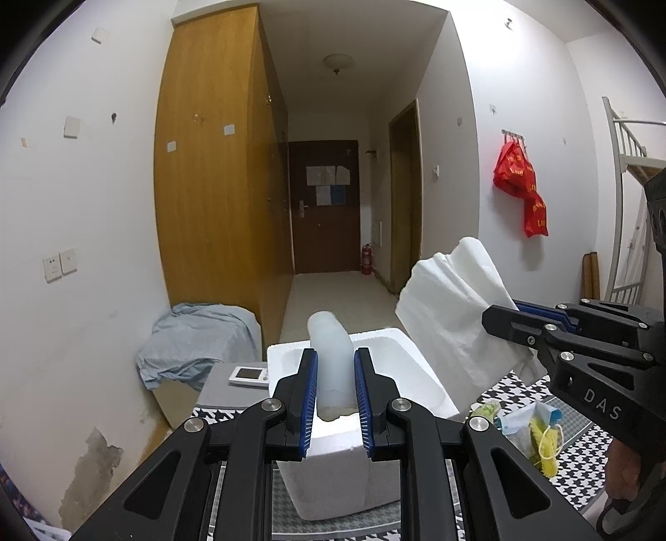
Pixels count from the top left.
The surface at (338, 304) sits 2.785 m from the camera.
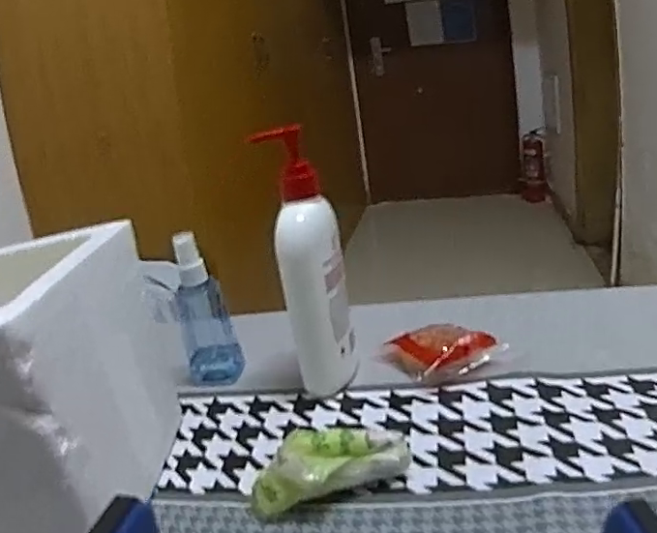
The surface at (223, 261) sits 1.646 m from the camera.
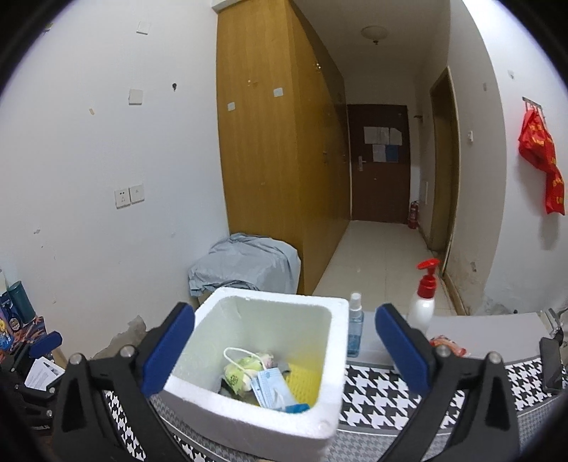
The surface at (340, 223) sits 2.750 m from the camera.
